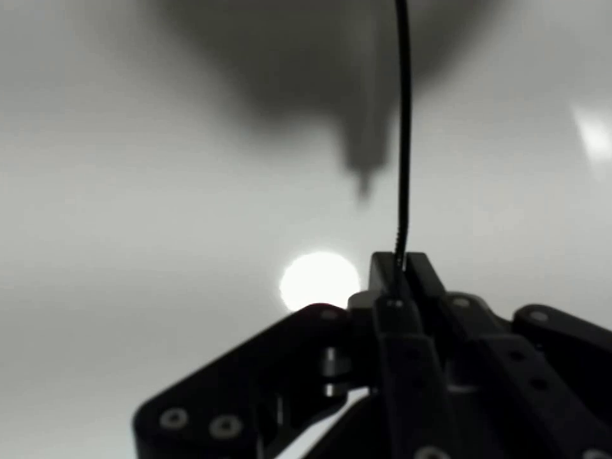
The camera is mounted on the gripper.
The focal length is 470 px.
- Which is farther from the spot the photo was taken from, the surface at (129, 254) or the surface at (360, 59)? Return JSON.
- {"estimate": "surface at (129, 254)"}
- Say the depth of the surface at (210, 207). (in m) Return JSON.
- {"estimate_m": 0.208}
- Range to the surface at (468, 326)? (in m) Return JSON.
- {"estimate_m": 0.115}
